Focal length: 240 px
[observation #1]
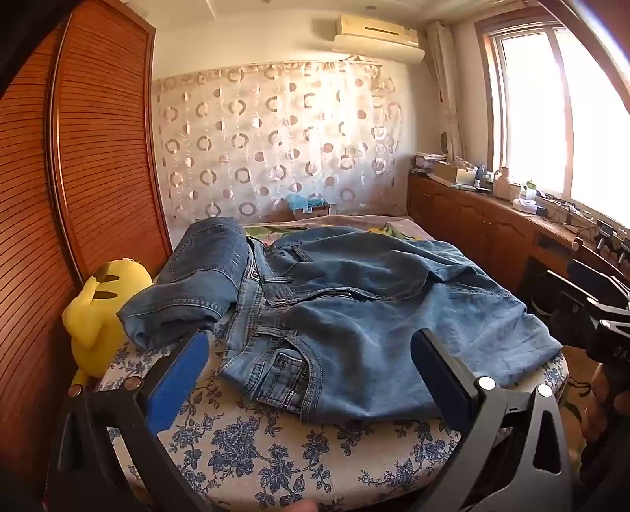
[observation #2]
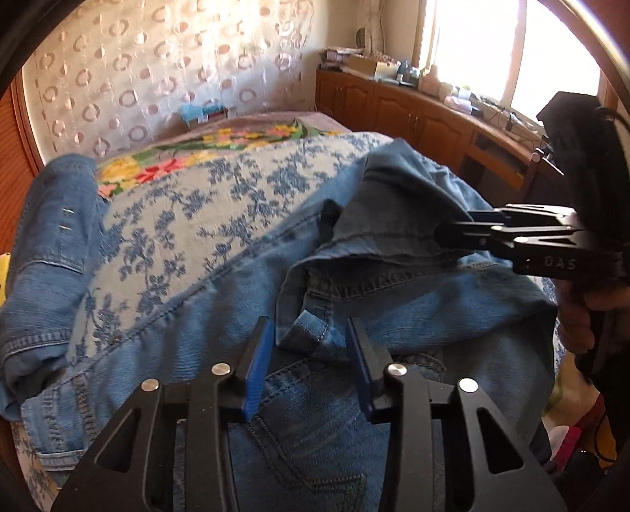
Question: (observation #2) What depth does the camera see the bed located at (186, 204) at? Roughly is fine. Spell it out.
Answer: twenty-three centimetres

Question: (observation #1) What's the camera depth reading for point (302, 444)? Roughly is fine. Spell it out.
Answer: seventeen centimetres

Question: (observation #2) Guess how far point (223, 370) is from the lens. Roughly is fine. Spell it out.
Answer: seven centimetres

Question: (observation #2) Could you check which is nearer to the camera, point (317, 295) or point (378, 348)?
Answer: point (378, 348)

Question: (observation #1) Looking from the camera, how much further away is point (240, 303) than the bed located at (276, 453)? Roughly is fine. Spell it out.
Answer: eighteen centimetres

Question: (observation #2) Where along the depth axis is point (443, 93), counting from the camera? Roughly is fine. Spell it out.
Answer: one hundred three centimetres

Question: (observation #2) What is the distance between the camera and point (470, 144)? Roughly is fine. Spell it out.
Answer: eighty-nine centimetres

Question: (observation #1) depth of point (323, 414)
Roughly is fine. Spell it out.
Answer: nineteen centimetres

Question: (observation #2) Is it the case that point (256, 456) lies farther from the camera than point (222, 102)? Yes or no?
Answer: no

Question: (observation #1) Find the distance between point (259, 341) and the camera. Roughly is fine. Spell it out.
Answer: twenty-nine centimetres

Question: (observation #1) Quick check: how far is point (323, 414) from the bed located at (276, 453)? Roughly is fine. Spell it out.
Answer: six centimetres

